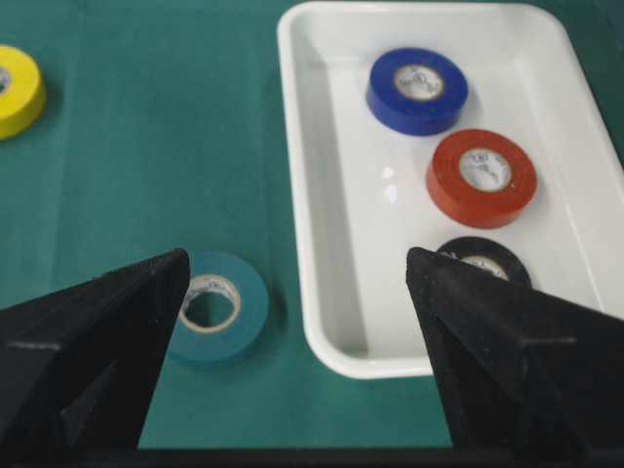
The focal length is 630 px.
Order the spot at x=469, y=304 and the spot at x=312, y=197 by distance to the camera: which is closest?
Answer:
the spot at x=469, y=304
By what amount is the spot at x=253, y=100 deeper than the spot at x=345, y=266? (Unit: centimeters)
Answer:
6.2 cm
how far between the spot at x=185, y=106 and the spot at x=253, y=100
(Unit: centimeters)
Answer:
5.0 cm
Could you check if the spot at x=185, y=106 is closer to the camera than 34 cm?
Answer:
no
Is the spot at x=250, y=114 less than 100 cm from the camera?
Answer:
yes
